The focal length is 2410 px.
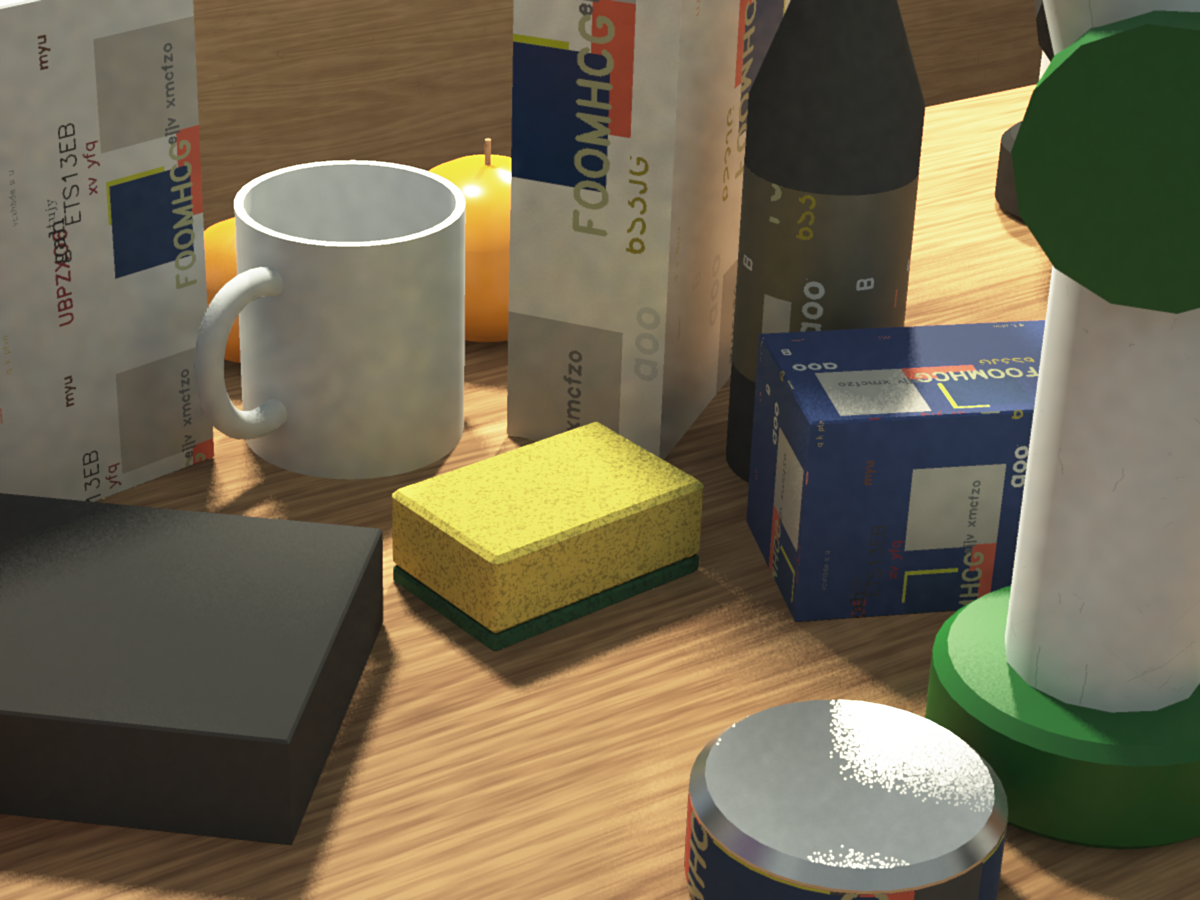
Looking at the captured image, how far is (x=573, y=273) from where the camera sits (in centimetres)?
85.1

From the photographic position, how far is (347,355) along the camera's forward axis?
0.835m

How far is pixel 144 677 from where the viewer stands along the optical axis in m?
0.676

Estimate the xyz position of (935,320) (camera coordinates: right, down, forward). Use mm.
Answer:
(138, -53, 996)

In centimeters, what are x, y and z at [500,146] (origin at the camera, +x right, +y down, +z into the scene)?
(-5.9, -18.1, 144.0)

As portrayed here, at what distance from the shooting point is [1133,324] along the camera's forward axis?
624mm

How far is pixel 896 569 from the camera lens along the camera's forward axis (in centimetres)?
77.7

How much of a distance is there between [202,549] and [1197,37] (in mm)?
337

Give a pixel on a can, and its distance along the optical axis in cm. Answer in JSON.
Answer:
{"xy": [842, 809], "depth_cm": 63.1}

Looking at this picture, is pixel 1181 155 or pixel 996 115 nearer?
pixel 1181 155

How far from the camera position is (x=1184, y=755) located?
2.175 ft

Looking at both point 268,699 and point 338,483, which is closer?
point 268,699

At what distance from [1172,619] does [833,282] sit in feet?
0.657

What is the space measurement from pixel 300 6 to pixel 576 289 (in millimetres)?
532

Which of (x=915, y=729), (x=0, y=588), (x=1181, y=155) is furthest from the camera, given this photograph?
(x=0, y=588)

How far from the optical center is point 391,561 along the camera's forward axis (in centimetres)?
80.7

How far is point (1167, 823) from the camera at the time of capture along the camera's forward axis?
671 millimetres

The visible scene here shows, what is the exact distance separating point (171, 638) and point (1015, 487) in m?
0.271
